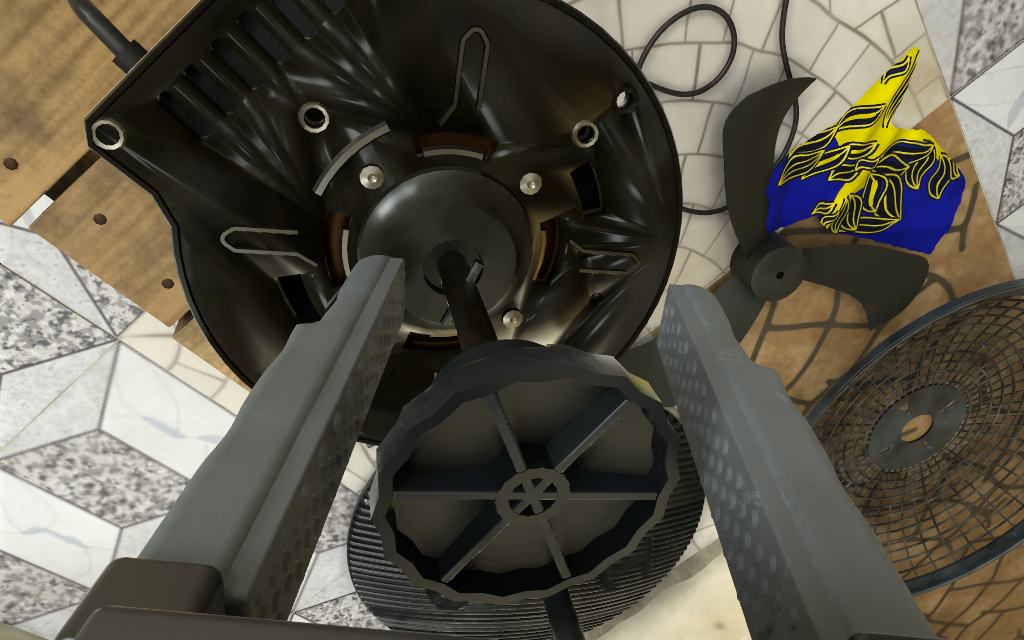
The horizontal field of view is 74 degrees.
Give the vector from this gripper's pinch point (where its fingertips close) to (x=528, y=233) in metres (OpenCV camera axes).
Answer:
(-0.001, -0.019, 0.018)

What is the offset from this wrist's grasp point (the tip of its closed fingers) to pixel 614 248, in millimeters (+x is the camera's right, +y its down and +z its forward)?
(24, -16, 29)

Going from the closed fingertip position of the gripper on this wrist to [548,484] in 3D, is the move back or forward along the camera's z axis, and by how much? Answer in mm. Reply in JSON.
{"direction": "back", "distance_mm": 61}

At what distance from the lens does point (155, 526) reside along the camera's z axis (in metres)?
0.779

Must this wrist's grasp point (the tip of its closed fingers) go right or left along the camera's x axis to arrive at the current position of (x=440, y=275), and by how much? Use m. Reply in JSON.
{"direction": "left", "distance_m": 0.023}

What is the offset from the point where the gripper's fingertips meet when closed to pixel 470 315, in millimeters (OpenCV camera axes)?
(-14, 4, -20)

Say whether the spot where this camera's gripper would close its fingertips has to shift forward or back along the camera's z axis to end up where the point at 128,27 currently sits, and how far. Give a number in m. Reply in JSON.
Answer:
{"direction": "forward", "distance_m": 0.119}

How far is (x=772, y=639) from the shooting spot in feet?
0.291

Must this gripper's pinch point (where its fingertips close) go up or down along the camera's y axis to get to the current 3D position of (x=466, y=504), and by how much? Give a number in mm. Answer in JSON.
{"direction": "down", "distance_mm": 35}

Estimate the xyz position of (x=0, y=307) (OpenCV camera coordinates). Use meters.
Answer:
(-0.463, -0.011, 0.618)

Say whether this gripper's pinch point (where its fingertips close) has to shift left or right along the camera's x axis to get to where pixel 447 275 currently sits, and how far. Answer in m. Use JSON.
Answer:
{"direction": "left", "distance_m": 0.021}

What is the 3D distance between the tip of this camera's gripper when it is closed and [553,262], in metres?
0.034

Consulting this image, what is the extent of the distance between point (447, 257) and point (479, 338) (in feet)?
0.133

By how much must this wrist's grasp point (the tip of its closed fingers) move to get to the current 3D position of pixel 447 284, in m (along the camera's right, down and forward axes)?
(-0.021, -0.004, -0.004)

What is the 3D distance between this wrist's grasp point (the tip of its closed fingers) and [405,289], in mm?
34

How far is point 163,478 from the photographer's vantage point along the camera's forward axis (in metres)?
0.749

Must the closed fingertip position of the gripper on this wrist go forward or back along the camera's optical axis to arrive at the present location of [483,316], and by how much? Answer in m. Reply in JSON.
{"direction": "back", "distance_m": 0.019}

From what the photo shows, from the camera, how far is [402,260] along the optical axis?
162 millimetres
